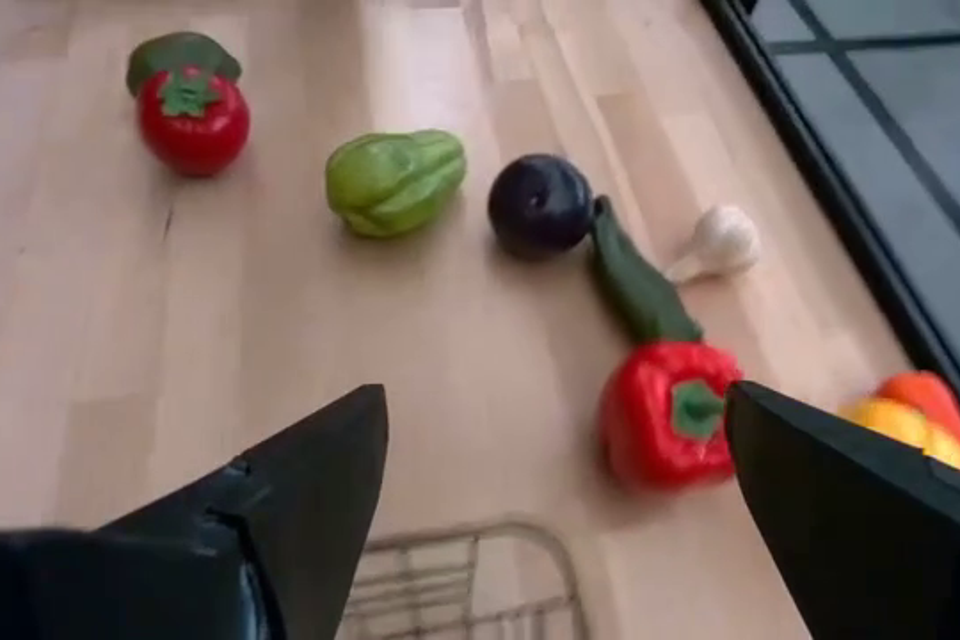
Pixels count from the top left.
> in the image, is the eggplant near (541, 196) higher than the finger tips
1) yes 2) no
1
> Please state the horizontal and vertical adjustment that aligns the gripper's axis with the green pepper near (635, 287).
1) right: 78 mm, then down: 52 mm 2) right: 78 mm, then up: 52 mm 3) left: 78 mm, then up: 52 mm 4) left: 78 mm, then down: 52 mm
1
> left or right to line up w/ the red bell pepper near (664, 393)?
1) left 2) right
2
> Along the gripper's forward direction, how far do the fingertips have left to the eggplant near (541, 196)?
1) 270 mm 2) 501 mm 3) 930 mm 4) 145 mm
1
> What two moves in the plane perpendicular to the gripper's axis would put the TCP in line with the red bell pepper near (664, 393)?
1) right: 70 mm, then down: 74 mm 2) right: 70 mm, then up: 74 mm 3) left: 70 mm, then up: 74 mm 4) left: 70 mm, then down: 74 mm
1
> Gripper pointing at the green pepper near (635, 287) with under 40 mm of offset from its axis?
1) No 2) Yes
1
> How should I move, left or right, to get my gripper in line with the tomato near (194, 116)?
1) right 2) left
2
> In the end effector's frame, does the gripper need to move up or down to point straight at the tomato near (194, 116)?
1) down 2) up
2
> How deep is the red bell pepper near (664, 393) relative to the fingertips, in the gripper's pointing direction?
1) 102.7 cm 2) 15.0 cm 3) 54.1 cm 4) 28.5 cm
2
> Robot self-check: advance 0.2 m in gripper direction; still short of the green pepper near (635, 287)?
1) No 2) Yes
2
